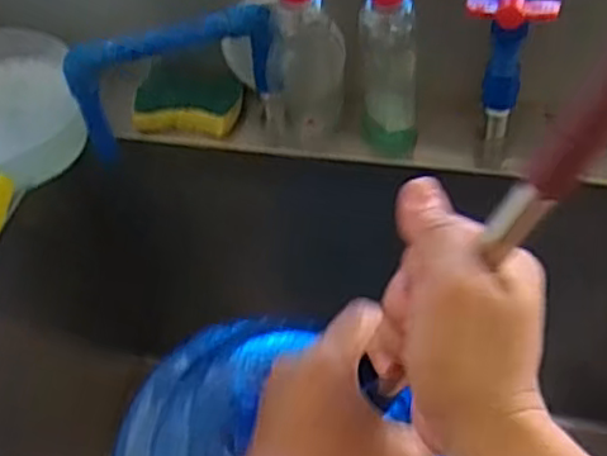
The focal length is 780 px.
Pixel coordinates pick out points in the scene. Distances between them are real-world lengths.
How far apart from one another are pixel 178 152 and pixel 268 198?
0.11 m

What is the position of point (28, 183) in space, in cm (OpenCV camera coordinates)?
(-24.3, -4.0, 69.4)

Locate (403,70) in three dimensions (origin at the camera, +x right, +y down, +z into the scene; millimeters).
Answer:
(82, -129, 647)

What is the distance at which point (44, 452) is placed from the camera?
76.8 centimetres

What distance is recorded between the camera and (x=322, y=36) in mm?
654

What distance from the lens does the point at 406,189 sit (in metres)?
0.35

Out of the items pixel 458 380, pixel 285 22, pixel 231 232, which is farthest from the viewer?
pixel 231 232

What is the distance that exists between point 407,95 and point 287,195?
0.24 m

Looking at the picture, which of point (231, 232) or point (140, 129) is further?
point (231, 232)

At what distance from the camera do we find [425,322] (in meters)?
0.31

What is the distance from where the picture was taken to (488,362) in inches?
11.94

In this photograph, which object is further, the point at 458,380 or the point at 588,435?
the point at 588,435

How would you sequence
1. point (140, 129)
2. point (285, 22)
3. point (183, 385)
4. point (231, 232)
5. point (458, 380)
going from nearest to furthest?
point (458, 380) → point (183, 385) → point (285, 22) → point (140, 129) → point (231, 232)

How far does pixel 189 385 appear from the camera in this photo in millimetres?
499

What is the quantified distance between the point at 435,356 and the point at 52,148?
495mm

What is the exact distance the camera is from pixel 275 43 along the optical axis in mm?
664

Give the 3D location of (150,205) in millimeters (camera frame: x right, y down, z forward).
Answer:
(-159, -23, 814)

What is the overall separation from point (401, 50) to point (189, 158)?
0.28 m

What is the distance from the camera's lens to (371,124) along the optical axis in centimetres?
69.2

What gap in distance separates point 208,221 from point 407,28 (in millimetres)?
326

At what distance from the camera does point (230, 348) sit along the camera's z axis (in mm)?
523

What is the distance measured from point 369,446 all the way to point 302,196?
0.51 m

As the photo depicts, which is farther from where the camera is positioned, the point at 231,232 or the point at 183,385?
the point at 231,232
